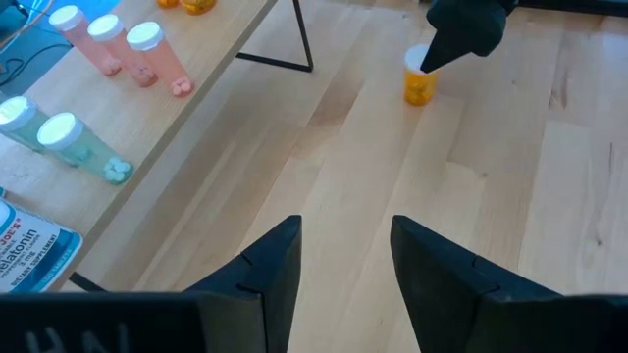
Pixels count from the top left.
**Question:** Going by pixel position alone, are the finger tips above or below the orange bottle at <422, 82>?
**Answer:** Below.

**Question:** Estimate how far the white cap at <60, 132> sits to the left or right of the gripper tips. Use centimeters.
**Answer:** Left 17.9 cm.

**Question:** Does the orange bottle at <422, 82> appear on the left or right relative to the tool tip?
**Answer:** Right.

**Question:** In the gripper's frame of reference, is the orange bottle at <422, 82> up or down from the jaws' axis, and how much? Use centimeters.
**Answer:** Up 3.4 cm.

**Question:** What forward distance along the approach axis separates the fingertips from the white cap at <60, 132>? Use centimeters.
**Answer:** Approx. 10.7 cm.

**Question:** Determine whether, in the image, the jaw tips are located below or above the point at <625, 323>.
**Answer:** Above.

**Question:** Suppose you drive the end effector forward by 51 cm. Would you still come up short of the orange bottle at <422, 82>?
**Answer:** No.

